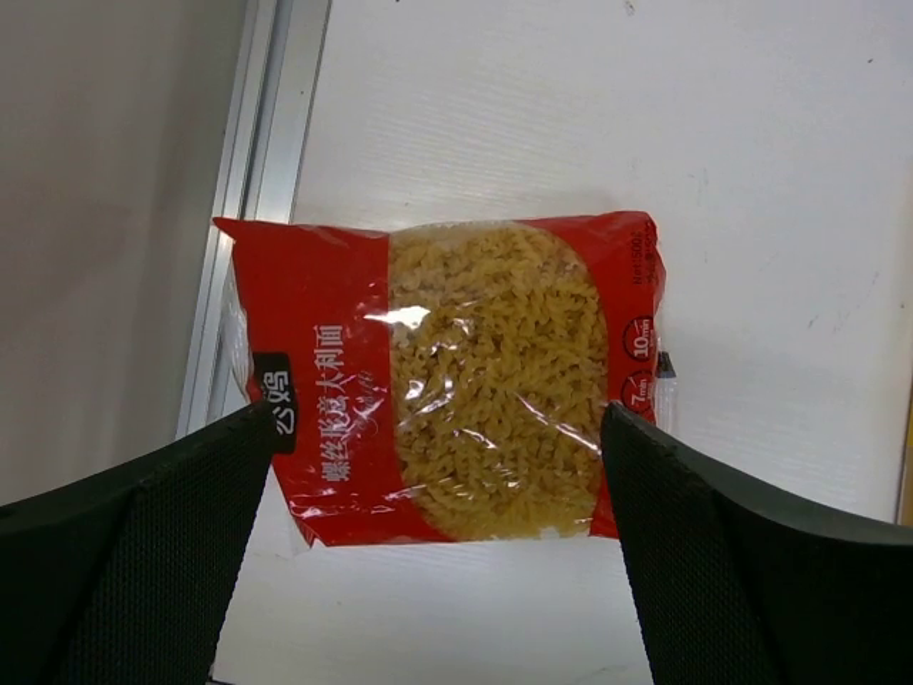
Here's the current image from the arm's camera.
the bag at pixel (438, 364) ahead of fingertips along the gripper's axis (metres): 0.075
